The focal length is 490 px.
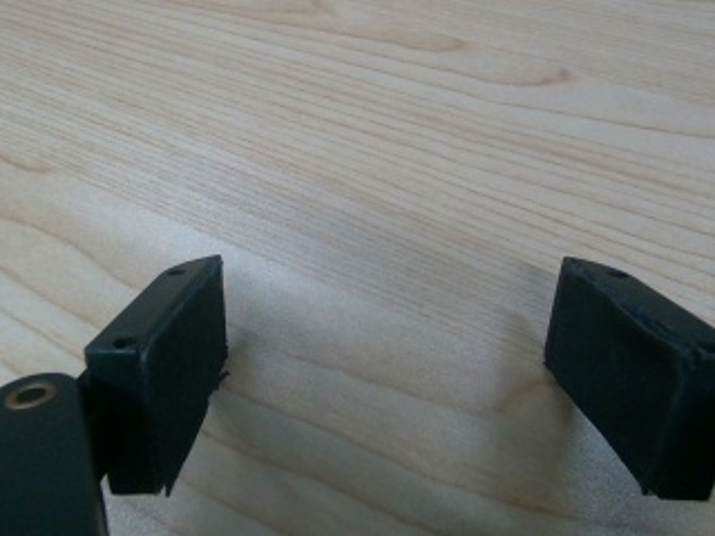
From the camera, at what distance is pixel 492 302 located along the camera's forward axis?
0.11 meters

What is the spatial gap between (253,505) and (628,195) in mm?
115

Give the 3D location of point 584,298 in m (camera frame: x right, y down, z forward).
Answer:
(0.037, 0.005, 0.082)

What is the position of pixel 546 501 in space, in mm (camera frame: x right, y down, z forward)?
(36, 44, 93)

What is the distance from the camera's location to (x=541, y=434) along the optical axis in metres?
0.10

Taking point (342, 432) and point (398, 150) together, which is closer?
point (342, 432)

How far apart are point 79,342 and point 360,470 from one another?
0.07 meters

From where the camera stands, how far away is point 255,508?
0.298ft

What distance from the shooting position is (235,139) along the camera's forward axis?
13.4 centimetres

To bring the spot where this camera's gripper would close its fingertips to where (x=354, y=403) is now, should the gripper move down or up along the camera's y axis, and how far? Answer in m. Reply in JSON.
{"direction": "down", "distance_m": 0.022}

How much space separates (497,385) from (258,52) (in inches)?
4.73

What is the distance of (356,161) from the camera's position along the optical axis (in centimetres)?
13.0

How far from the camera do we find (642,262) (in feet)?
0.39

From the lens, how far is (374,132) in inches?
5.34

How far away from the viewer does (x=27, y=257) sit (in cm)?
11.5

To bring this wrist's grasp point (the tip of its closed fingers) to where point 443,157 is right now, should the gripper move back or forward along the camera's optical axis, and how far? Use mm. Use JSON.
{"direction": "forward", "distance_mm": 19}

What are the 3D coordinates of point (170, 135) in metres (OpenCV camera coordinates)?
(-0.052, -0.037, 0.134)

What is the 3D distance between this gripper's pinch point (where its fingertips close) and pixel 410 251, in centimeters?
1.4

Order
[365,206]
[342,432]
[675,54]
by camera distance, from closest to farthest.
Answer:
[342,432] → [365,206] → [675,54]

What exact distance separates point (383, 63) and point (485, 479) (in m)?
0.12

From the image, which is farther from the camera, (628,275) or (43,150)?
(43,150)

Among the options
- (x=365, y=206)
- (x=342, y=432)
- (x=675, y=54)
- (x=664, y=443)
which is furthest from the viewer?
(x=675, y=54)

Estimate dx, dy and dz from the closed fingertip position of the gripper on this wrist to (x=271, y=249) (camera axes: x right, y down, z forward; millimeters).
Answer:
(-25, -11, 5)

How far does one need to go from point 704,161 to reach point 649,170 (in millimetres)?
16

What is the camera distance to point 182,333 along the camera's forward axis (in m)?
0.07

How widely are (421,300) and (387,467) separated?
3.7 centimetres
